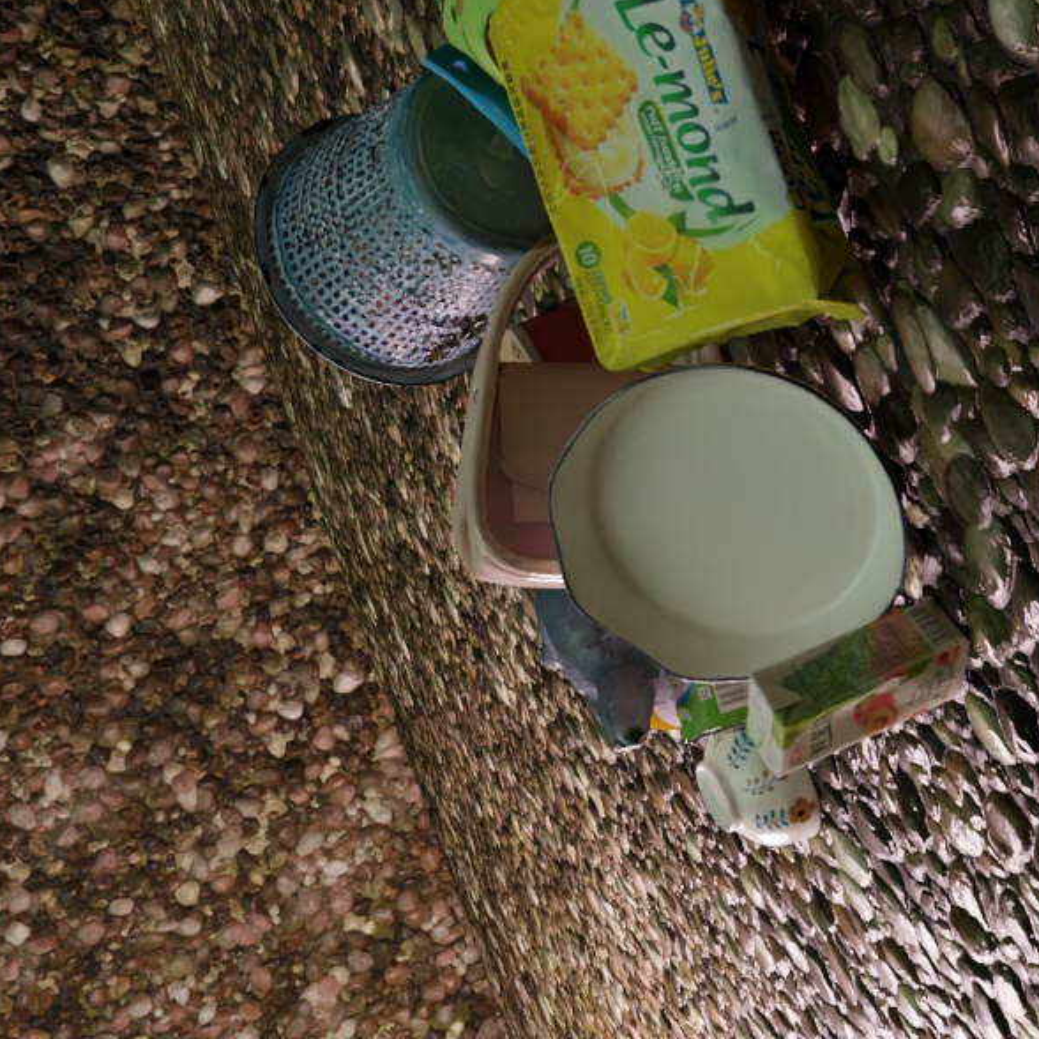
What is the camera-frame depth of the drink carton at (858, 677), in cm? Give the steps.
Edges: (749, 736), (965, 636)
Real size across the view ~ 13.2 cm
Apparent size = sqrt((965 - 749)**2 + (736 - 636)**2) = 238 px
Focal length ~ 1620 px
Distance = focal length * real size / apparent size = 1620 * 13.2 / 238 = 89.8 cm
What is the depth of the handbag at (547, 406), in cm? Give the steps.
Edges: (556, 243), (527, 589)
Real size across the view ~ 22.2 cm
Apparent size = sqrt((556 - 527)**2 + (589 - 243)**2) = 347 px
Distance = focal length * real size / apparent size = 1620 * 22.2 / 347 = 103.6 cm
